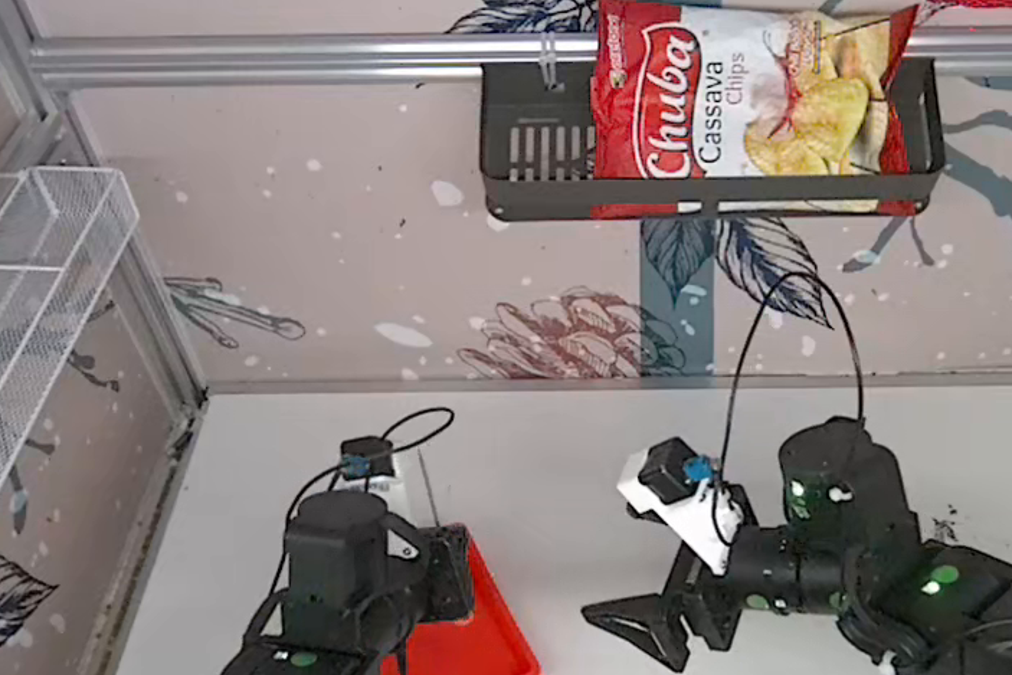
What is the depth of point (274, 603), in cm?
67.1
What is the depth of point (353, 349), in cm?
124.3
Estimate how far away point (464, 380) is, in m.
1.27
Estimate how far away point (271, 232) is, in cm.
111.0
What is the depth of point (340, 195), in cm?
109.1
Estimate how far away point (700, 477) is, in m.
0.66
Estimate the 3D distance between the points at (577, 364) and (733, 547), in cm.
61.2
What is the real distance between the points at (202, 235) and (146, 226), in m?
0.06
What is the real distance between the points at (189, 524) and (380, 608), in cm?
50.6
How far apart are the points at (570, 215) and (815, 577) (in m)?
0.44
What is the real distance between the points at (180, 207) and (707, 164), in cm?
56.7
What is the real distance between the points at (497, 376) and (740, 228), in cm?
34.5
